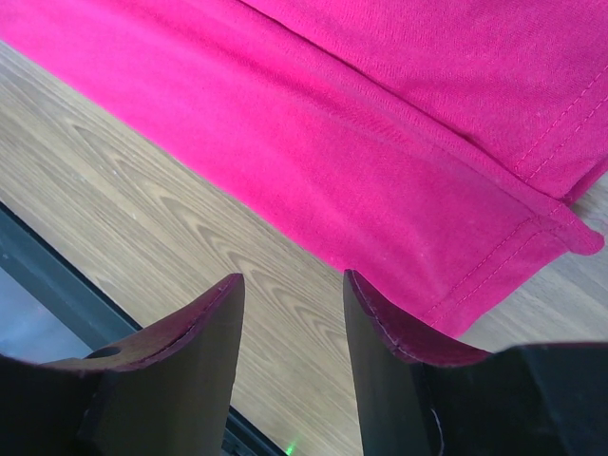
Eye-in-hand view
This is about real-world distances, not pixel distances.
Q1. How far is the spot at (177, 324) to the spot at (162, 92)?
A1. 17.9 centimeters.

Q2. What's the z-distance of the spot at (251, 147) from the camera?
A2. 21.3 centimeters.

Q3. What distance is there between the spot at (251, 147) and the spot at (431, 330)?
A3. 15.6 centimeters.

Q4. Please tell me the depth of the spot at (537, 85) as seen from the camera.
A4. 13.7 centimeters.

